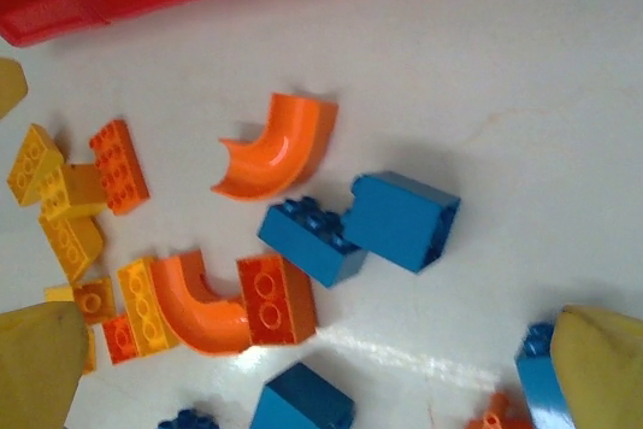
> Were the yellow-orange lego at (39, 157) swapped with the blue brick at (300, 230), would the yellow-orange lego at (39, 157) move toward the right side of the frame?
yes
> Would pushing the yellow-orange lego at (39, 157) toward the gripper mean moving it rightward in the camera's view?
yes
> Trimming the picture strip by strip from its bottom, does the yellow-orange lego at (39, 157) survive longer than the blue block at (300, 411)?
yes
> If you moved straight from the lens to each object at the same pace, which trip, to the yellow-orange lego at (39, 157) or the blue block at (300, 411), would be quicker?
the blue block
